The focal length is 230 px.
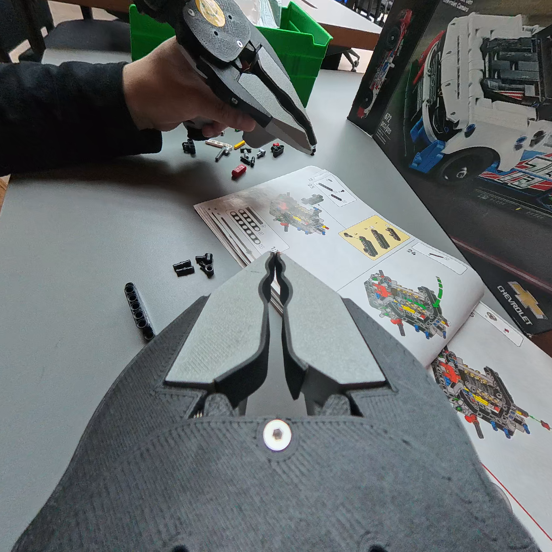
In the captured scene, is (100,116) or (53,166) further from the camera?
(53,166)

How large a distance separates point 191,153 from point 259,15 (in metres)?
0.286

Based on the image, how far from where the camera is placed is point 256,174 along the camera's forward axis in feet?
1.025

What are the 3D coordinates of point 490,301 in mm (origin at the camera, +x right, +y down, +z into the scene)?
(242, 29, 261)

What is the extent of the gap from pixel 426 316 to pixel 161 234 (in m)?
0.264

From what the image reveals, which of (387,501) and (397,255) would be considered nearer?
(387,501)

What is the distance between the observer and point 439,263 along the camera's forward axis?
249mm

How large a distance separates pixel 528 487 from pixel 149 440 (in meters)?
0.264

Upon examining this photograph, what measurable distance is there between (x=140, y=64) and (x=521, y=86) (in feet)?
1.219

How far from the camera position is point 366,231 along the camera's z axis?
282 mm

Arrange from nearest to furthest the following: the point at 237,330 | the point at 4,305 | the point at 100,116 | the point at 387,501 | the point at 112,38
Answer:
the point at 387,501 → the point at 237,330 → the point at 4,305 → the point at 100,116 → the point at 112,38

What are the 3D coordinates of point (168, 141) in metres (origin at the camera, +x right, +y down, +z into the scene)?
(-0.148, -0.186, 0.320)

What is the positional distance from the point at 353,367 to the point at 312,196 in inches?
10.75

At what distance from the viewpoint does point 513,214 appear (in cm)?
24.6

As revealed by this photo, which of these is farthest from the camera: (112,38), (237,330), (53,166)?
(112,38)

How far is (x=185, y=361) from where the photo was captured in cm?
7.0

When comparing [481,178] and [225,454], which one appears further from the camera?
[481,178]

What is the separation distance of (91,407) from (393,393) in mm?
185

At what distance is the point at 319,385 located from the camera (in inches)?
2.65

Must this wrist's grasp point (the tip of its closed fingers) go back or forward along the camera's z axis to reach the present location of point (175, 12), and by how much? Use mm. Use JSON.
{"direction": "forward", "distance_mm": 27}

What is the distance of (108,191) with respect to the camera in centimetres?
25.5

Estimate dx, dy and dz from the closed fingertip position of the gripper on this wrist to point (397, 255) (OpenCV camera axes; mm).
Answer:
(135, -8, 104)

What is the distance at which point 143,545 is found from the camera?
0.037 meters

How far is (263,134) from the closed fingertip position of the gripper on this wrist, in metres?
0.173

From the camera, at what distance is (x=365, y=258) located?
0.250m

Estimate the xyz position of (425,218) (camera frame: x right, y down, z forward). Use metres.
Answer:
(0.209, -0.080, 0.323)

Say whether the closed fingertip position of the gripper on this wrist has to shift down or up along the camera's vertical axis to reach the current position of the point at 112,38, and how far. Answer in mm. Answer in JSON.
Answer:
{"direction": "up", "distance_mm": 830}
